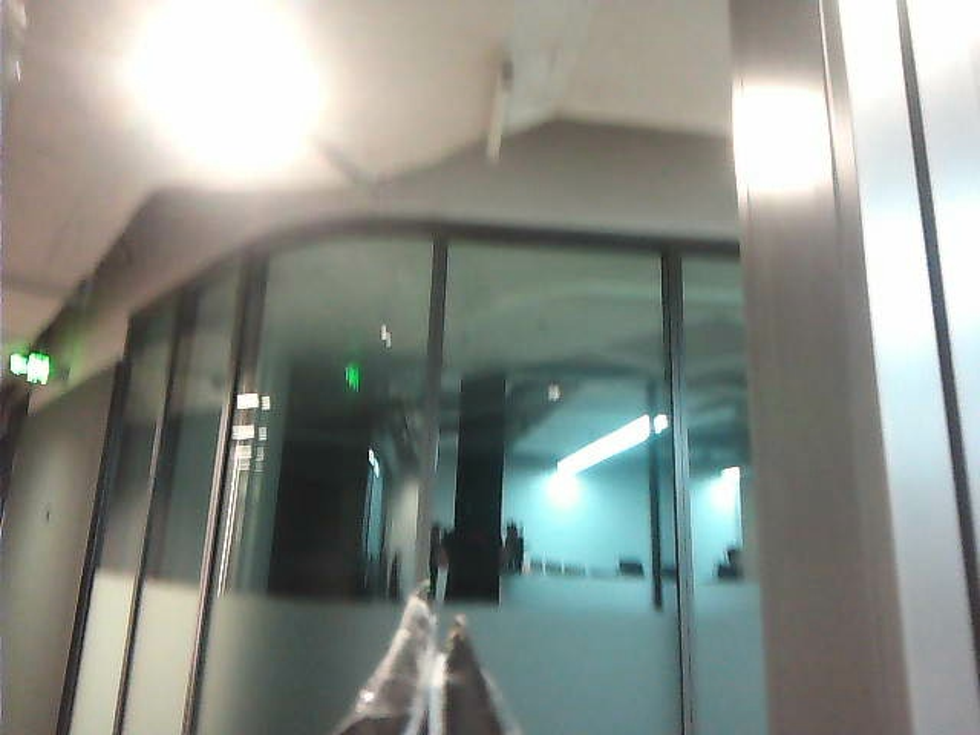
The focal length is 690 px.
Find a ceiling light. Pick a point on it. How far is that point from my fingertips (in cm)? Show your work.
Where the fingertips would meet: at (434, 648), depth ≈ 9.5 cm
Ceiling light: at (631, 435), depth ≈ 281.1 cm
Forward = object depth − fingertip depth = 281.1 − 9.5 = 271.6 cm
Right of the fingertips ≈ 53.0 cm
Down from the fingertips ≈ 23.1 cm
Total distance = √(forward² + right² + down²) = √(271.6² + 53.0² + 23.1²) = 277.7 cm
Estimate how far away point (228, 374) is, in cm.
295.5
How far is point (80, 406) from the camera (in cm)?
378.5
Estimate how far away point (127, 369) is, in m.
3.556
